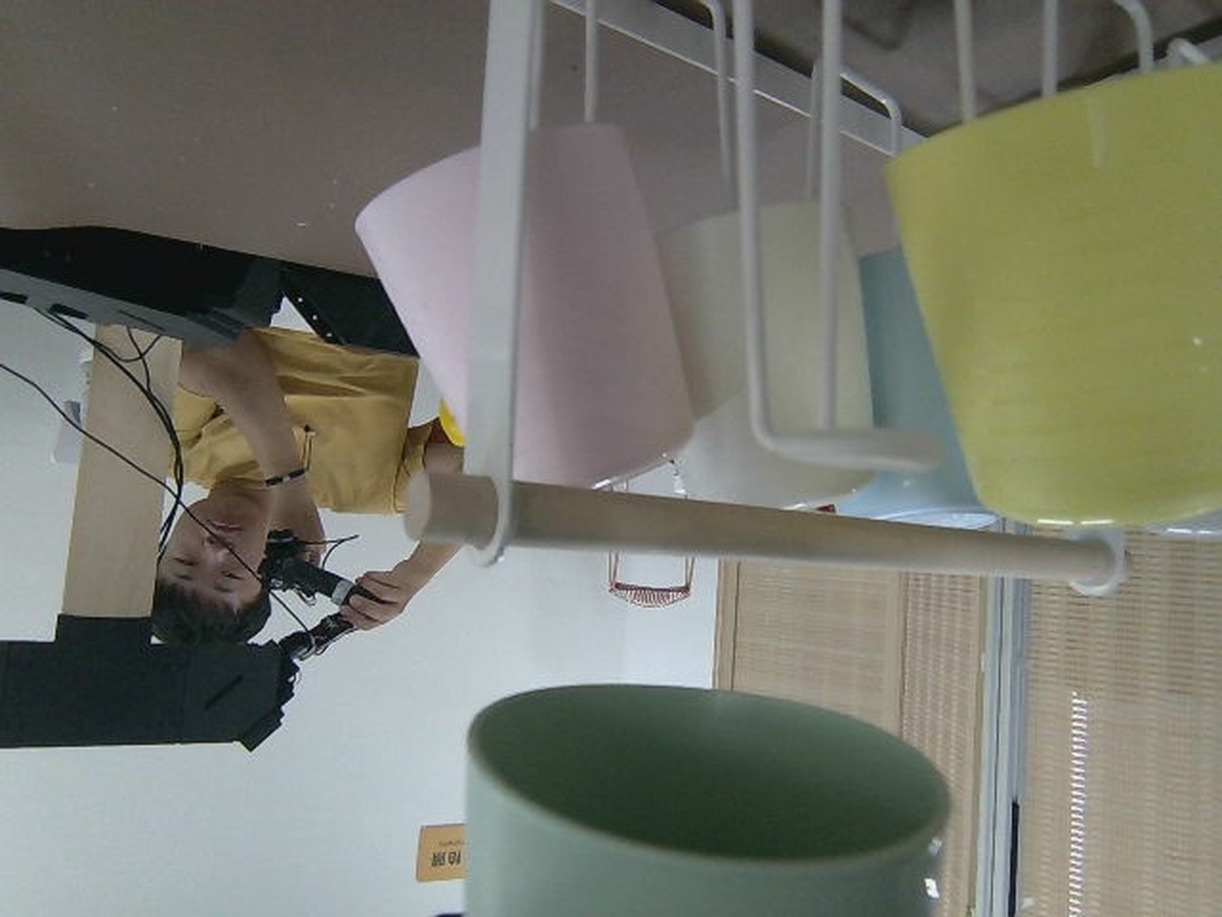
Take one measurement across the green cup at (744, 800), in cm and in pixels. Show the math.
Real size ≈ 7.9 cm
Endpoints: (468, 800), (948, 800)
Size in pixels = 948 - 468 = 480 px
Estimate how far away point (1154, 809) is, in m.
1.166
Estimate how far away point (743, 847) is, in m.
0.173
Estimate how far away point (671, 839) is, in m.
0.174
